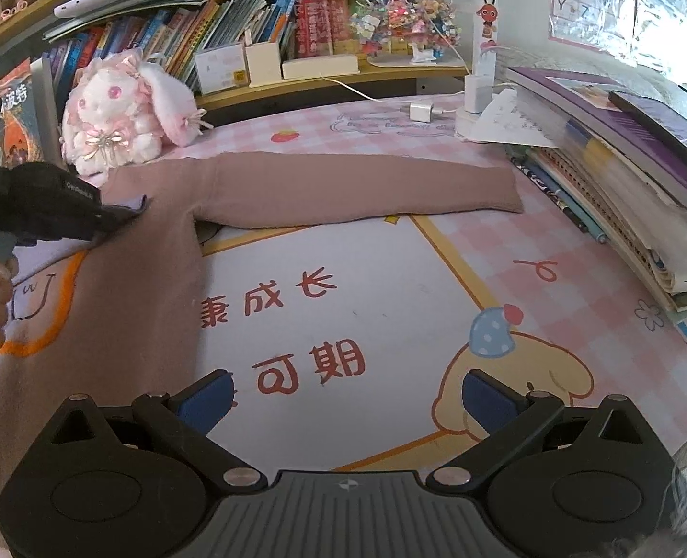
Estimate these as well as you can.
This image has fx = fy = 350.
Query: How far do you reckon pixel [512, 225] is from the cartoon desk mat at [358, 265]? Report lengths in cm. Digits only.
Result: 13.7
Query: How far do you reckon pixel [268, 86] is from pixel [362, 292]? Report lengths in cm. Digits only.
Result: 43.5
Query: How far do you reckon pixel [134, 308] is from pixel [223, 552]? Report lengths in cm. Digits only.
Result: 22.7
